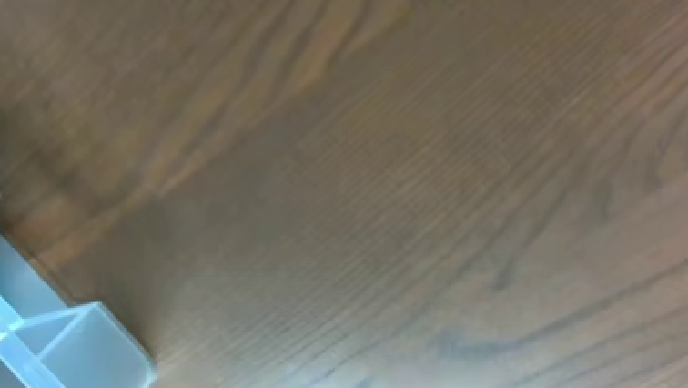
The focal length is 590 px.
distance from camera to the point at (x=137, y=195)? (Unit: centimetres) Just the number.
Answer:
39.0
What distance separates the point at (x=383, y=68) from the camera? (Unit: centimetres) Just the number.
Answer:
38.3
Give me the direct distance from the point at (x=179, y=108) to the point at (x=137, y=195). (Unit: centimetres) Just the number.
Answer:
6.6
